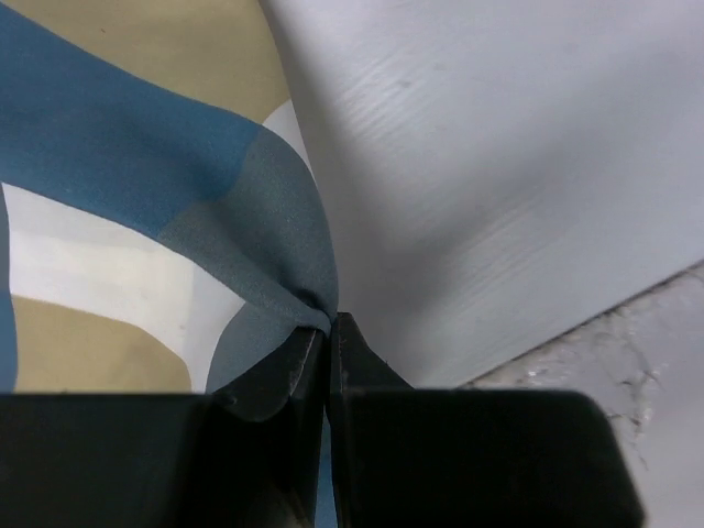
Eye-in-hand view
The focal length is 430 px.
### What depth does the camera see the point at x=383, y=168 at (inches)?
approx. 8.3 in

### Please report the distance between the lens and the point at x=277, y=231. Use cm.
approx. 15.4 cm

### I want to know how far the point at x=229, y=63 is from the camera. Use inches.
approx. 7.0 in

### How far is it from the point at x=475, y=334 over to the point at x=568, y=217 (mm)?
approx. 74 mm

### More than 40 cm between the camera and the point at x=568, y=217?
no

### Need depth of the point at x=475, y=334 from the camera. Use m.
approx. 0.228 m

